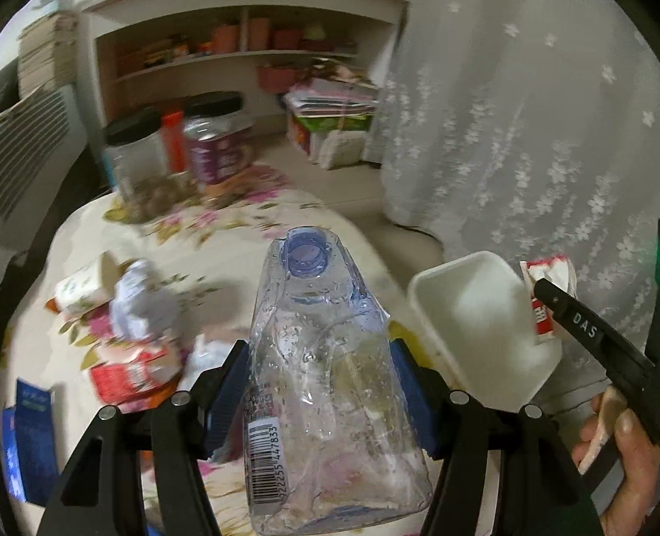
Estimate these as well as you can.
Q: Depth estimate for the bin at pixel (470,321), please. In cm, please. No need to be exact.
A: approx. 48 cm
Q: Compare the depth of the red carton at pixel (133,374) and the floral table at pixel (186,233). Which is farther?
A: the floral table
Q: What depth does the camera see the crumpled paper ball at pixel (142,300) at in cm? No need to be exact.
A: approx. 18 cm
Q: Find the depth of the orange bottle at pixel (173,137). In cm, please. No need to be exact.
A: approx. 31 cm
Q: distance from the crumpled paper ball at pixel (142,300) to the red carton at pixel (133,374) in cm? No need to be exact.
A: approx. 6 cm
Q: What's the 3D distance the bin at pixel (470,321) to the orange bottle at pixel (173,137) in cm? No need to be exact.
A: approx. 61 cm
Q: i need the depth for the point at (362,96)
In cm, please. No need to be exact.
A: approx. 86 cm
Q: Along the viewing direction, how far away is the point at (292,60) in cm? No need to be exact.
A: approx. 94 cm
